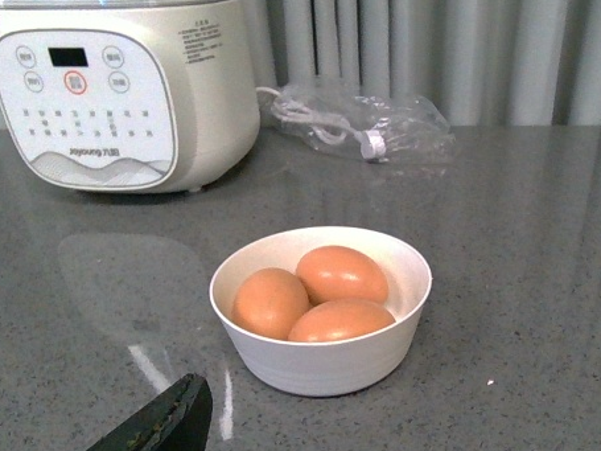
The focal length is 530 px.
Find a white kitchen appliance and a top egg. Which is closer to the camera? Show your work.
White kitchen appliance: at (123, 76), depth ≈ 41.1 cm
Top egg: at (334, 271), depth ≈ 30.1 cm
Depths: 30.1 < 41.1
Closer: top egg
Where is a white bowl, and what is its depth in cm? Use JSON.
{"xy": [322, 369], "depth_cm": 24.9}
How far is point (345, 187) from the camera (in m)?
0.524
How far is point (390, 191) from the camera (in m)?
0.512
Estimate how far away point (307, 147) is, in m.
0.629
